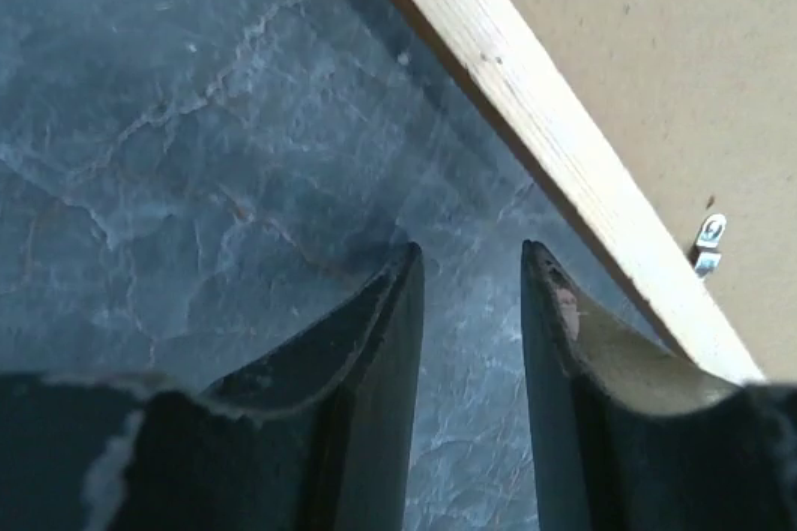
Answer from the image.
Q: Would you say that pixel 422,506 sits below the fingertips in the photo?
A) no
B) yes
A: B) yes
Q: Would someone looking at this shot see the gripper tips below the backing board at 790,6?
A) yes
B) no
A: A) yes
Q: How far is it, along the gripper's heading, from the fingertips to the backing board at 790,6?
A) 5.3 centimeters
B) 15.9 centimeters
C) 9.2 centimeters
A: A) 5.3 centimeters
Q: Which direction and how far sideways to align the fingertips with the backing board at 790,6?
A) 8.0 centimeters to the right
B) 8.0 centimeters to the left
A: A) 8.0 centimeters to the right
